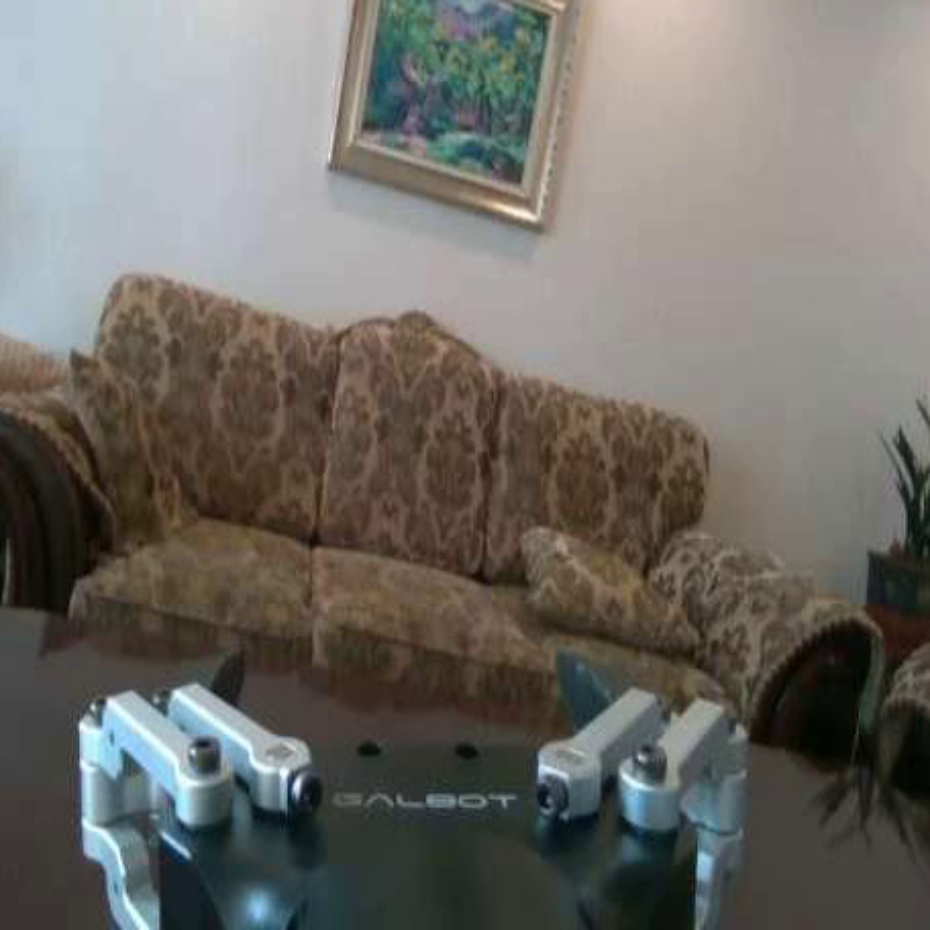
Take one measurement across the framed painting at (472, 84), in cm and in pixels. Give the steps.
Physical span: about 78.7 cm
Edges: (345, 65), (567, 98)
Span in the image = sqrt((567 - 345)^2 + (98 - 65)^2) = 224 px
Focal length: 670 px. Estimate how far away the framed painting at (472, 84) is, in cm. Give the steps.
Distance = focal length * physical span / span in the image = 670 * 78.7 / 224 = 235.4 cm
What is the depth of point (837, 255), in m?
2.490
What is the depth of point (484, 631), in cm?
157.0
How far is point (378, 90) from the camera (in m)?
2.296
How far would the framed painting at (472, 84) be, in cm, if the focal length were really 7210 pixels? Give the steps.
Distance = focal length * physical span / span in the image = 7210 * 78.7 / 224 = 2533.2 cm
